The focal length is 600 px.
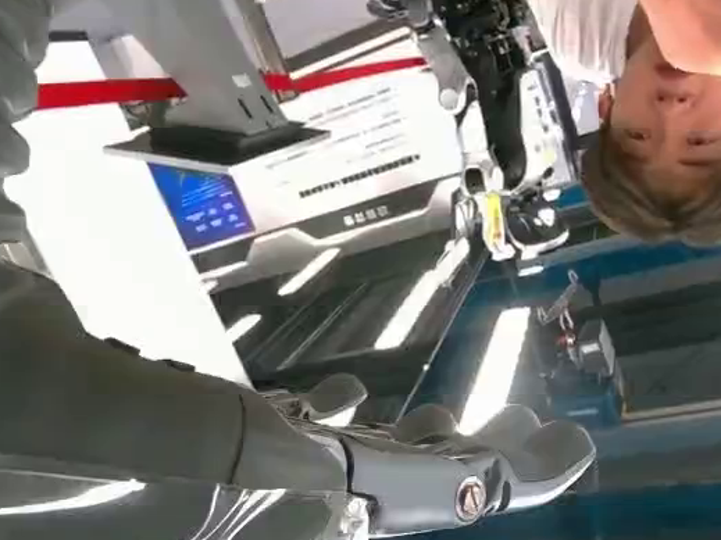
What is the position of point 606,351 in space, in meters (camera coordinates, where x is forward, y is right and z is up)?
(2.174, 0.926, -0.309)

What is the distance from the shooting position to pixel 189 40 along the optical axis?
4.424ft

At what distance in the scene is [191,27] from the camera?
4.431 ft

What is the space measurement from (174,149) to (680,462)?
2323mm

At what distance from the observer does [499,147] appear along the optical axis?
194.8 cm

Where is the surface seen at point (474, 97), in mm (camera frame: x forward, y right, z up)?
(1869, 362, 546)

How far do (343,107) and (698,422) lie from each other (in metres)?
5.11

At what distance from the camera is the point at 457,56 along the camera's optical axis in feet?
6.10

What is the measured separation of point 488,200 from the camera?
6.817 feet

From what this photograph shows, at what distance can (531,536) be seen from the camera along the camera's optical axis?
244.6 cm

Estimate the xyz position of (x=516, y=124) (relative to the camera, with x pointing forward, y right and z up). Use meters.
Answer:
(1.962, 0.522, 0.489)

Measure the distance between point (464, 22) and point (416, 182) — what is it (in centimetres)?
463.5

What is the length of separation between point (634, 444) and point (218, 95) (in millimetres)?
2093

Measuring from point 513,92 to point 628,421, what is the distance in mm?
1423

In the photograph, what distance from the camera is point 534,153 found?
2.00m

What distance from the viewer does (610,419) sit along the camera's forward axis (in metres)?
2.19

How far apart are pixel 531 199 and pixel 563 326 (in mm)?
558

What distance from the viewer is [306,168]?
22.364 ft
